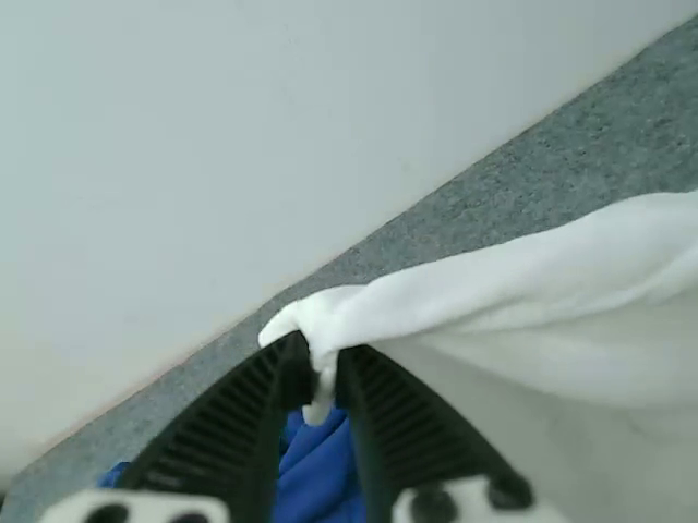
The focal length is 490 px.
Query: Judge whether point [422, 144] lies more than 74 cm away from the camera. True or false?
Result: false
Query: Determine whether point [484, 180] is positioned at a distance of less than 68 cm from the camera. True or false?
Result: true
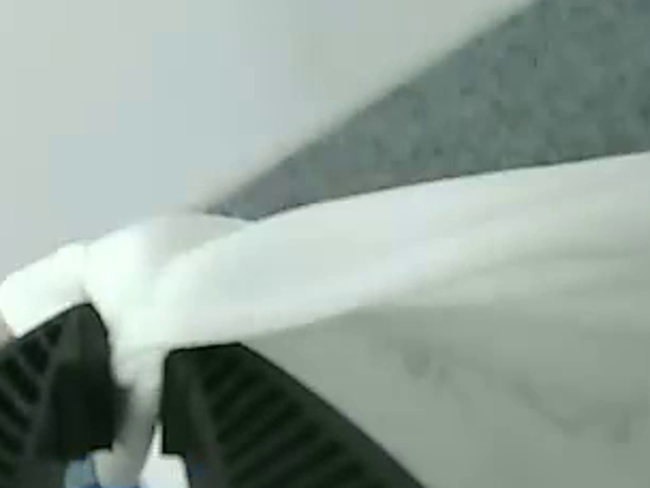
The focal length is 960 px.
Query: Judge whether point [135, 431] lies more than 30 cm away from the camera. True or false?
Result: false
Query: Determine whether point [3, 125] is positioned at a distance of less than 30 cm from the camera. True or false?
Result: false
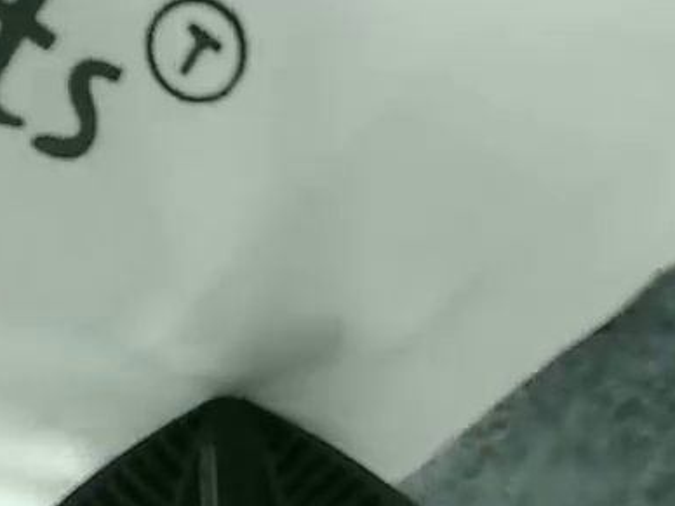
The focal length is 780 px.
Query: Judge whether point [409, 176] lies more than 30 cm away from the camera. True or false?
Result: false
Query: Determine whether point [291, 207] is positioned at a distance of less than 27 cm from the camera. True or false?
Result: true
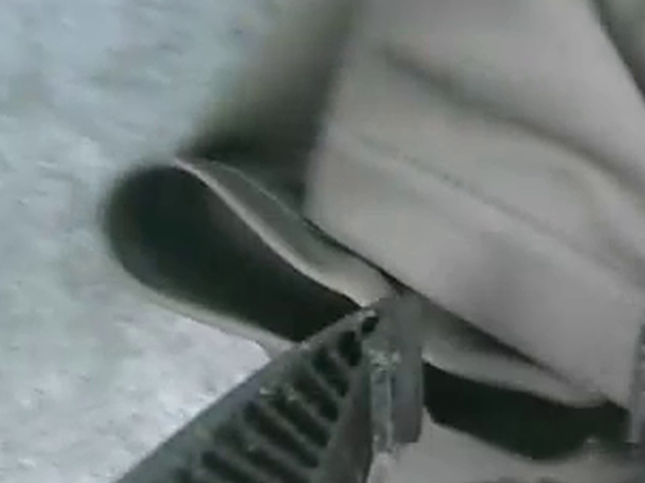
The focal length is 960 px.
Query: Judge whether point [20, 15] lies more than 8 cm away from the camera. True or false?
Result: true
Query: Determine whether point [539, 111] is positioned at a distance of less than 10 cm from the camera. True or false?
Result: false
